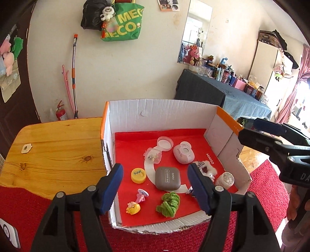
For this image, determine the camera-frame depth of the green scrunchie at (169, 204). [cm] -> Around 16.9 cm.
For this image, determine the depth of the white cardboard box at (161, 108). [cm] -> Around 27.9 cm.
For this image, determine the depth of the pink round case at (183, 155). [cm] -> Around 26.3 cm.
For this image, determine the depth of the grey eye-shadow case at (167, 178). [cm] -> Around 21.5 cm.
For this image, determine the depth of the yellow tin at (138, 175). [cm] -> Around 21.8 cm.
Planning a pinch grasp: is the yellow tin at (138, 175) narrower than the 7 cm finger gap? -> Yep
